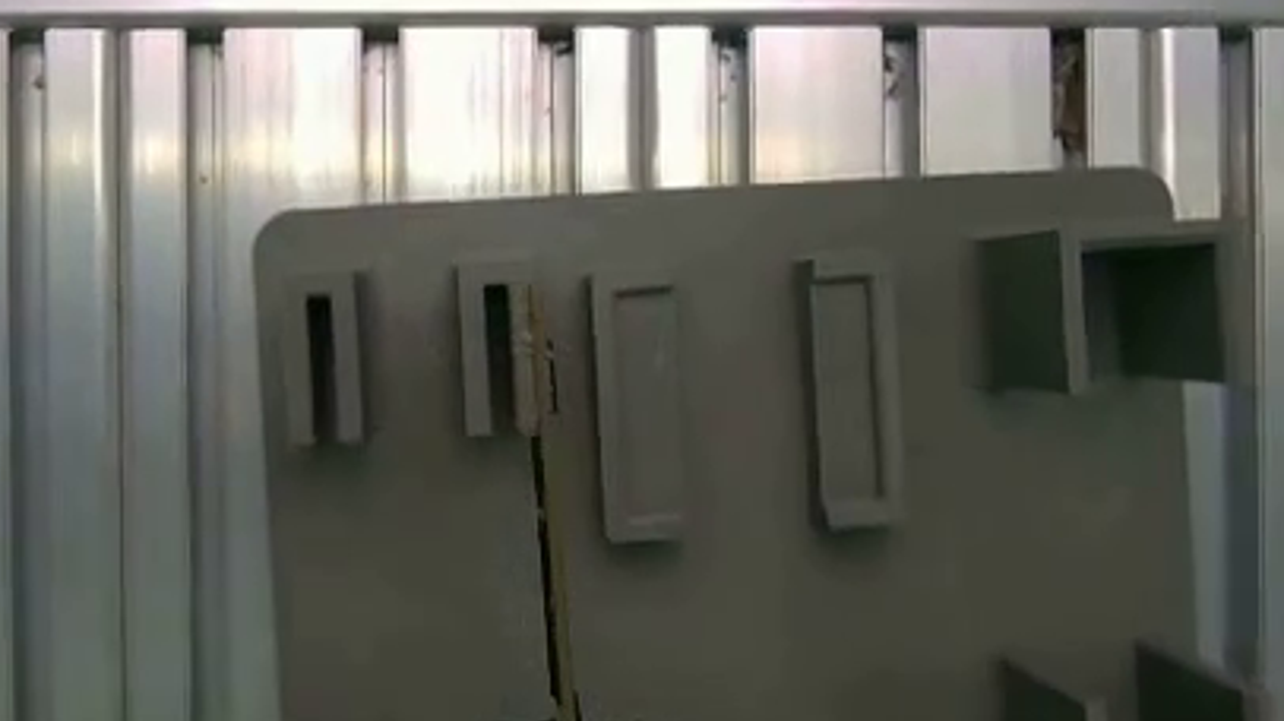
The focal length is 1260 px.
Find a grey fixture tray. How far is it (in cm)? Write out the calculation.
Position in the image: (868, 504)
Edge pixels: (278, 612), (1190, 563)
Span in the image = √((1190 - 278)² + (612 - 563)²) = 913 px
Physical span ≈ 20.5 cm
Depth = focal length · physical span / span in the image = 1260 · 20.5 / 913 = 28.3 cm
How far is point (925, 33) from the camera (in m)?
0.288
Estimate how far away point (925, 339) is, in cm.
27.9
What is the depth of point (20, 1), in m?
0.281
